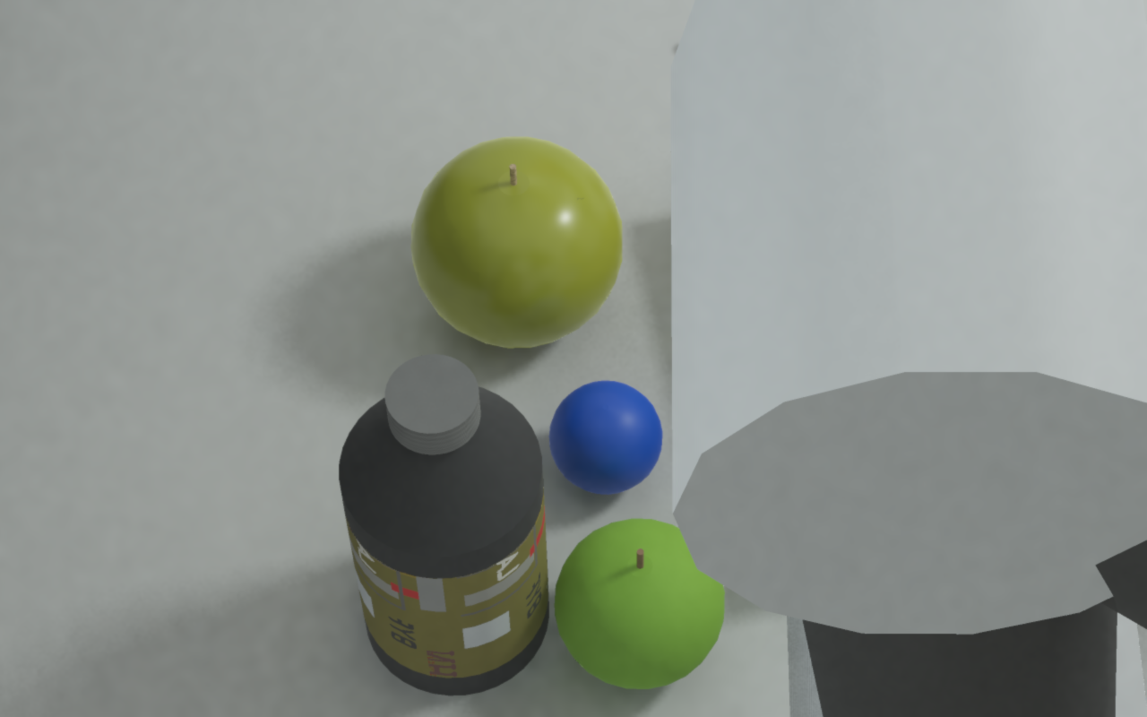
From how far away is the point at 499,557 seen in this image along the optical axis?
81.7 centimetres

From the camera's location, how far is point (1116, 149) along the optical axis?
493 mm

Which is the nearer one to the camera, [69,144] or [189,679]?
[189,679]

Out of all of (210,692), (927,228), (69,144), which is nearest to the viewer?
(927,228)

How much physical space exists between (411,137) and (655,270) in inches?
4.82

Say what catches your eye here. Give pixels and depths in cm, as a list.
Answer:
- bottle [447, 530]: 80.0 cm

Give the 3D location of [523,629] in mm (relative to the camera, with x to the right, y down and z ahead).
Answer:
(-18, 96, 873)

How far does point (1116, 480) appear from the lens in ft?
1.585

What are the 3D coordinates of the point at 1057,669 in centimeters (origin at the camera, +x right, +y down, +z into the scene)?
(12.0, 7.7, 60.8)

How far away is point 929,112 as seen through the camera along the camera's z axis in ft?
1.591

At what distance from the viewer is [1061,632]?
59.4 centimetres

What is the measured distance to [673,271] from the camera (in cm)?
52.8

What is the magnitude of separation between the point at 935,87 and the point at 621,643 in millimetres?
398

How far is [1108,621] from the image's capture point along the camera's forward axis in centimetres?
62.8

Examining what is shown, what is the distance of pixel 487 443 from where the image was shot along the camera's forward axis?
79.9 cm

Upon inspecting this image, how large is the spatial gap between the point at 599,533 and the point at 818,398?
1.371 feet

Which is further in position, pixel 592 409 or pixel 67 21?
pixel 67 21

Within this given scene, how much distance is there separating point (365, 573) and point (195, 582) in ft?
0.343
